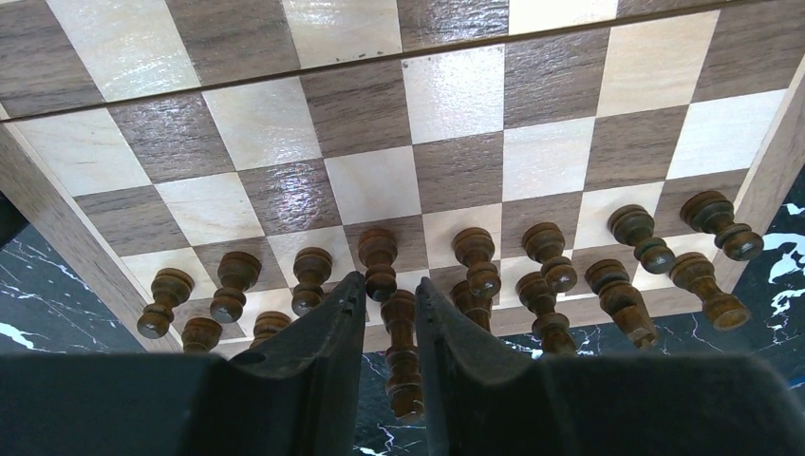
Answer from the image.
[request] How far are you from the board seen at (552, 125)? Measure from the fingertips.
A) 35mm
B) 16mm
C) 169mm
D) 77mm
[reply] D) 77mm
[request] Say whether the dark pawn seen at (708, 209) is left of the gripper.
A) No
B) Yes
[reply] A) No
[request] The dark pawn seen at (708, 209) — how far ahead of the fingertips along the approach axis?
A) 41mm
B) 22mm
C) 78mm
[reply] B) 22mm
